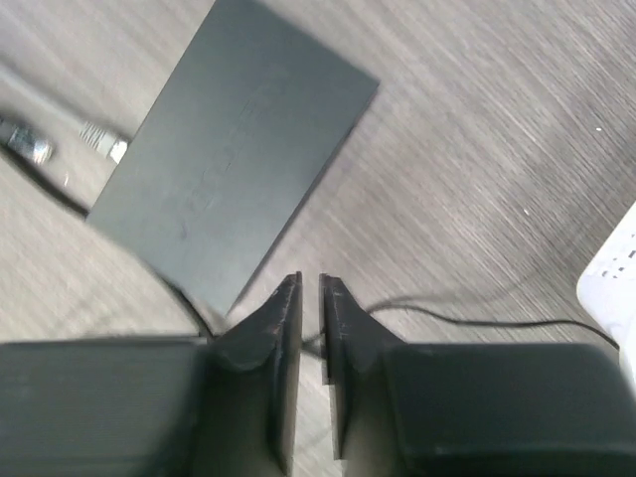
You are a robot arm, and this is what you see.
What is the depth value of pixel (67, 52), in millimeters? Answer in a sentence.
In camera coordinates, pixel (67, 52) has a depth of 239 mm.
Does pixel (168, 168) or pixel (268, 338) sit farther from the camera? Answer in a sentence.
Of pixel (168, 168) and pixel (268, 338), the one with the larger depth is pixel (168, 168).
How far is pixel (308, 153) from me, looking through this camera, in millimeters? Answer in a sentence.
The z-distance from the camera to pixel (308, 153) is 214 mm.
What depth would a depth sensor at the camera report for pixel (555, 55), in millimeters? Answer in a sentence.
The scene depth at pixel (555, 55) is 229 mm.
